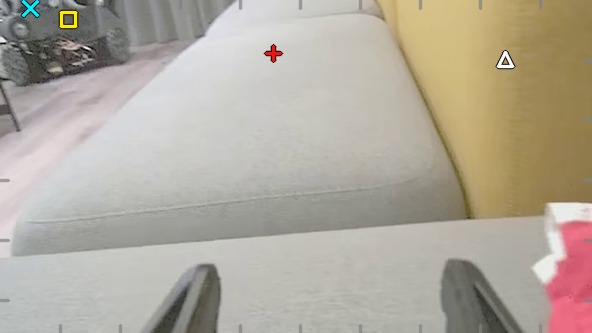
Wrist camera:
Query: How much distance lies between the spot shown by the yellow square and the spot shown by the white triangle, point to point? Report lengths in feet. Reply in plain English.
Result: Looks like 10.8 ft.
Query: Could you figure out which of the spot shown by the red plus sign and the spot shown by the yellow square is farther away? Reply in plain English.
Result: The spot shown by the yellow square, I'd say.
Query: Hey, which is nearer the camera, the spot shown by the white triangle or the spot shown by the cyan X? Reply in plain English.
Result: The spot shown by the white triangle is nearer the lens.
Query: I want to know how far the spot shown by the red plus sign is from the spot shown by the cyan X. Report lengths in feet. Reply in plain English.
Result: approx 9.5 ft
